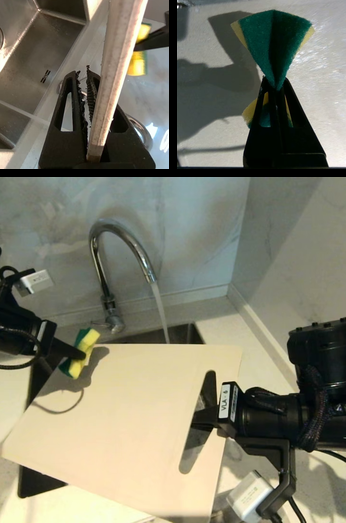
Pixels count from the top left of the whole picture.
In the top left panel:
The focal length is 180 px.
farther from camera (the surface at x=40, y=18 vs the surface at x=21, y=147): the surface at x=40, y=18
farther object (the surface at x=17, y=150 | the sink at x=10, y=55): the sink at x=10, y=55
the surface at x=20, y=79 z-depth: 58.1 cm
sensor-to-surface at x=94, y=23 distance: 69.8 cm
